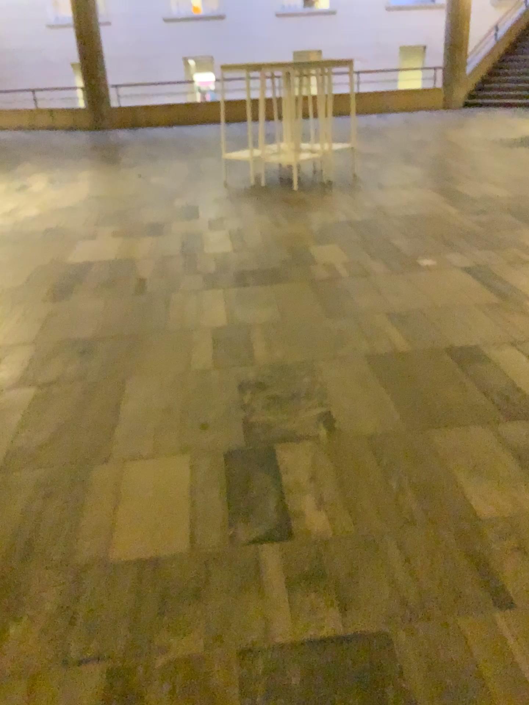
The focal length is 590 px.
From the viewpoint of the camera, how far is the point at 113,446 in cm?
205

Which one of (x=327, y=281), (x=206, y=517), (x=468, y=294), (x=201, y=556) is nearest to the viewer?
(x=201, y=556)

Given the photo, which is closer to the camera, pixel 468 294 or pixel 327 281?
pixel 468 294

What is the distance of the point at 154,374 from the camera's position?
252 cm

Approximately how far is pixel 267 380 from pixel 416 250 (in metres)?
1.97

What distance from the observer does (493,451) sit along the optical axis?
1912 millimetres

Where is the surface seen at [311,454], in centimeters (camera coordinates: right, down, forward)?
(16, 36, 196)

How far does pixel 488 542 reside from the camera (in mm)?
1556

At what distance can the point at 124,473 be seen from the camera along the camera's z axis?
1906 millimetres

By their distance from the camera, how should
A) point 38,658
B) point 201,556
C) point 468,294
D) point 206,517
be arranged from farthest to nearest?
point 468,294 → point 206,517 → point 201,556 → point 38,658

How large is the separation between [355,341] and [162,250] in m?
2.01

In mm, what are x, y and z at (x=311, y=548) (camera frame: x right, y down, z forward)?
(128, 540, 1572)

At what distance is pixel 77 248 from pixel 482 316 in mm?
2953

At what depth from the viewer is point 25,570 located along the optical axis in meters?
1.55

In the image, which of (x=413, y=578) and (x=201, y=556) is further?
(x=201, y=556)

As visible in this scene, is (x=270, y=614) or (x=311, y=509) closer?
(x=270, y=614)

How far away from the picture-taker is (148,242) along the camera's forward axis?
4.44 metres

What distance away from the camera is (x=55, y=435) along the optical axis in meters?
2.13

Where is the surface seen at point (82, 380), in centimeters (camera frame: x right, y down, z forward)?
(-77, 15, 251)

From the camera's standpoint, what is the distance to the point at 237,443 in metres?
2.04

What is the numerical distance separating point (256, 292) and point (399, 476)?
1.76 m

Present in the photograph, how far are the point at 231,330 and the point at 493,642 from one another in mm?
1877

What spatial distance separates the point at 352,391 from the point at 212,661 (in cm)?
123
